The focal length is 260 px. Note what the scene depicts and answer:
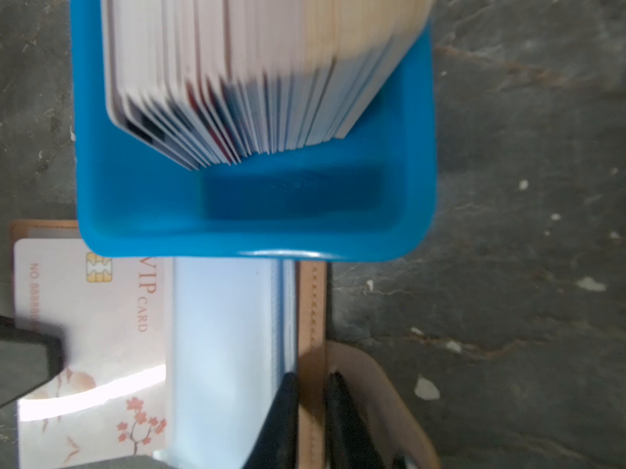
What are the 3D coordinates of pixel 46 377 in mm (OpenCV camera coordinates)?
(-100, 50, 100)

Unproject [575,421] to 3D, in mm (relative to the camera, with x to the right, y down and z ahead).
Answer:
(77, 51, 76)

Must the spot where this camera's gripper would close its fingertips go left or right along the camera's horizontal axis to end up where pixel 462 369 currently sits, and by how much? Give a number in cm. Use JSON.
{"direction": "right", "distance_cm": 4.7}

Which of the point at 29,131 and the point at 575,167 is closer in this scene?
the point at 575,167

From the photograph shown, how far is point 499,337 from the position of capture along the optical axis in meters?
0.082

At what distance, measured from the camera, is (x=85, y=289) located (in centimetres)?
11.2

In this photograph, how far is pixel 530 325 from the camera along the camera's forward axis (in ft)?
0.259

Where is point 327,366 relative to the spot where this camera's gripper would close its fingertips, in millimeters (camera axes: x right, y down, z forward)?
(4, -6, 1)

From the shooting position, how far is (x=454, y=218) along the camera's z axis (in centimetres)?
8.4

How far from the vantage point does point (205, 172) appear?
10.9 centimetres

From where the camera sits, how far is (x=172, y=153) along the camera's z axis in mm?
82

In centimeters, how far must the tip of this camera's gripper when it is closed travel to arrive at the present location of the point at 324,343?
1.4

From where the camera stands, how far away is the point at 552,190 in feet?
0.250

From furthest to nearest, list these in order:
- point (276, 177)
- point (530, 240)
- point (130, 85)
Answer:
point (276, 177) > point (530, 240) > point (130, 85)

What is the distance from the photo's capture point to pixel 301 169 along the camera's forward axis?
98 mm

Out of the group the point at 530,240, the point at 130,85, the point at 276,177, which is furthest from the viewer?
the point at 276,177

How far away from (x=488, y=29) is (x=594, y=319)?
85 mm

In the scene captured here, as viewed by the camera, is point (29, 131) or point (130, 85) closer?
point (130, 85)

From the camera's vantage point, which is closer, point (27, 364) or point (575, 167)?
point (575, 167)

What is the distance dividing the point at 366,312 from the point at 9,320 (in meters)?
0.141

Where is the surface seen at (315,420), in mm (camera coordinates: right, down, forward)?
(1, 63, 95)

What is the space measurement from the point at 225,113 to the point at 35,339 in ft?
0.365

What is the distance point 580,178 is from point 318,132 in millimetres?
77

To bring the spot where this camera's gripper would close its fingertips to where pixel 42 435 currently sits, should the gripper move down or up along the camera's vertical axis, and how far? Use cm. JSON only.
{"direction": "down", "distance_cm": 2.3}

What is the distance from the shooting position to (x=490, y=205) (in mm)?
81

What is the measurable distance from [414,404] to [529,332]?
0.043m
